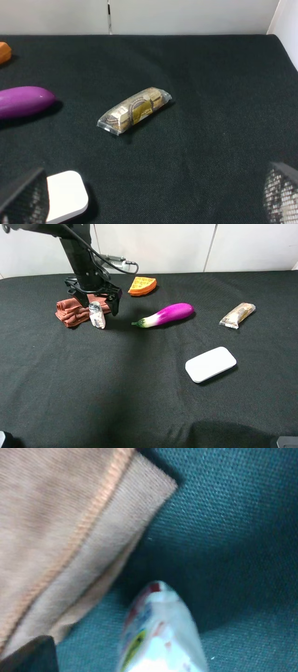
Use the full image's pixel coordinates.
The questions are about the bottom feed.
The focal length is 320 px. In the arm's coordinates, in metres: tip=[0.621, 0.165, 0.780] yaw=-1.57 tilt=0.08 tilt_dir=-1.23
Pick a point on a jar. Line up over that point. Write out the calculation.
Jar: at (160, 651)
Going straight down, the gripper lands at: (182, 656)
Offset right in the picture ≈ -0.009 m
Offset up in the picture ≈ 0.007 m
Picture right, in the arm's axes = (cos(yaw), sin(yaw)) = (cos(-1.57), sin(-1.57)) = (0.001, -1.000)
Picture up, in the arm's axes = (-sin(yaw), cos(yaw)) = (1.000, 0.001)
Move = offset right × picture right + offset up × picture up = -0.009 × (0.001, -1.000) + 0.007 × (1.000, 0.001) = (0.007, 0.009) m
New position = tip + move = (0.621, 0.165) + (0.007, 0.009) = (0.628, 0.174) m
Length of the move = √(0.007² + 0.009²) = 0.011 m
Lined up already (within 0.02 m)? 0.011 < 0.02, so yes
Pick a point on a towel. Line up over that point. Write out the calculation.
Towel: at (53, 528)
Going straight down, the gripper lands at: (182, 656)
Offset right in the picture ≈ -0.049 m
Offset up in the picture ≈ 0.045 m
Picture right, in the arm's axes = (cos(yaw), sin(yaw)) = (cos(-1.57), sin(-1.57)) = (0.001, -1.000)
Picture up, in the arm's axes = (-sin(yaw), cos(yaw)) = (1.000, 0.001)
Move = offset right × picture right + offset up × picture up = -0.049 × (0.001, -1.000) + 0.045 × (1.000, 0.001) = (0.045, 0.049) m
New position = tip + move = (0.621, 0.165) + (0.045, 0.049) = (0.666, 0.214) m
Length of the move = √(0.045² + 0.049²) = 0.067 m
Lined up already (within 0.02 m)? 0.067 ≥ 0.02, so no
